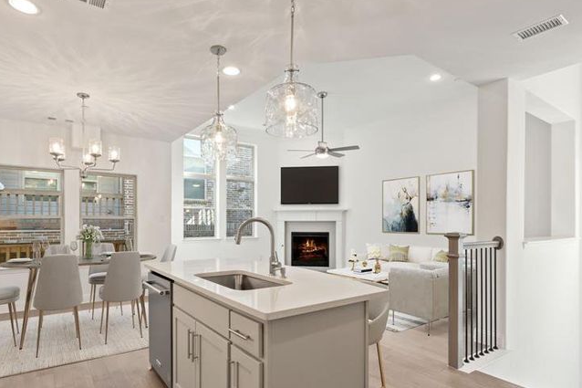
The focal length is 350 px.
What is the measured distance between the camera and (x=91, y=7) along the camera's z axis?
229 centimetres

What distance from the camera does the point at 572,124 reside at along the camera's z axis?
17.7 feet

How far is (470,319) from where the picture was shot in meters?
3.37

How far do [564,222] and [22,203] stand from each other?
785 centimetres

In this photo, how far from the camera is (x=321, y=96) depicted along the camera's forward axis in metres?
5.80

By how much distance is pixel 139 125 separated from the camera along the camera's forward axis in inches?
198

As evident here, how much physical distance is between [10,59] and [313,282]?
10.3ft

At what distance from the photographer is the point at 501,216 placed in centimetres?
369

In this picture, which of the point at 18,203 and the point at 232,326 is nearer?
the point at 232,326

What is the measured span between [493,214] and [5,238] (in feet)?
20.1

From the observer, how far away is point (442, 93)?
597cm

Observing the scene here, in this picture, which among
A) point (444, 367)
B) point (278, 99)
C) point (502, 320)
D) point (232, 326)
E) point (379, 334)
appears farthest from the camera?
point (502, 320)

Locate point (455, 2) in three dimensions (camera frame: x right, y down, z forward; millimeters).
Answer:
(1029, -1193, 2414)

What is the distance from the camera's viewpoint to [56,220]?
5.05 metres

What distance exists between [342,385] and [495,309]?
282cm

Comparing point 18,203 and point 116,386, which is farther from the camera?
point 18,203

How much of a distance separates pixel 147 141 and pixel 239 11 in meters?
3.98

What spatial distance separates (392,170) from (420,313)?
12.1 ft

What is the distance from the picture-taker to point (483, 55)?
324 cm

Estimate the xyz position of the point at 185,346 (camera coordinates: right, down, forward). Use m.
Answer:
(-0.66, 0.95, 2.10)

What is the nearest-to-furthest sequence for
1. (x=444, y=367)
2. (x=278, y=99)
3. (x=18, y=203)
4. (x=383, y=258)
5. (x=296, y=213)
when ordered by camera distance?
1. (x=278, y=99)
2. (x=444, y=367)
3. (x=18, y=203)
4. (x=383, y=258)
5. (x=296, y=213)

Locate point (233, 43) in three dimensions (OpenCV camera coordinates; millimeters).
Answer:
(-446, -1140, 2807)
